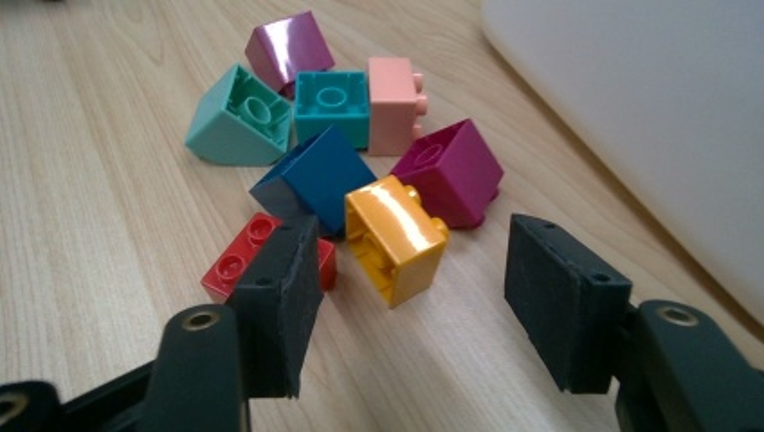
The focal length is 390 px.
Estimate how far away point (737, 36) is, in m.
0.113
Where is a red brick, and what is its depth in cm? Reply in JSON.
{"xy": [244, 249], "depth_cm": 12.7}
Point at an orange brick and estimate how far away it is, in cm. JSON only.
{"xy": [393, 240], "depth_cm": 12.0}
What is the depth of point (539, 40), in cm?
18.8
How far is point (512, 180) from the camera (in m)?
0.178
